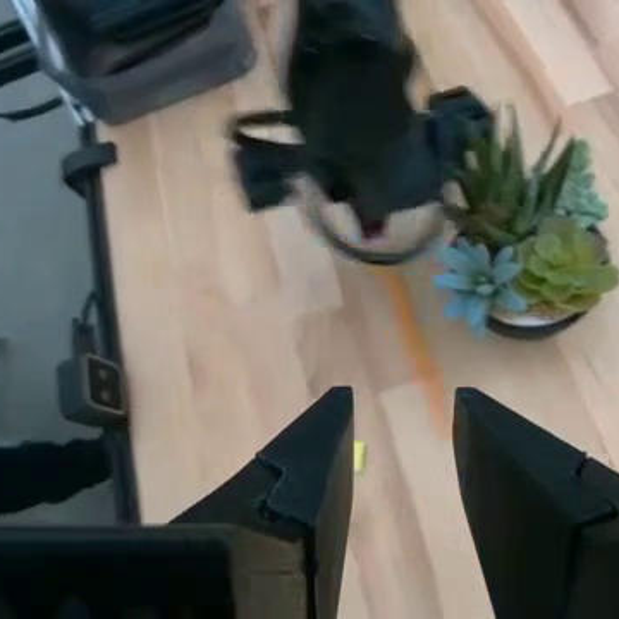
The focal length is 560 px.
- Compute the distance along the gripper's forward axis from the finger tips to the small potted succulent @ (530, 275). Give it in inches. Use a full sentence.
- In the gripper's forward direction, the gap from the tips to the small potted succulent @ (530, 275) measures 9.3 inches.
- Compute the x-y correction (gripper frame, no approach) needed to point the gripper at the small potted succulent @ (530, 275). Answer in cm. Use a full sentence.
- To line the gripper up with the small potted succulent @ (530, 275) in its own frame, it should move 9.6 centimeters to the right and 4.4 centimeters down.
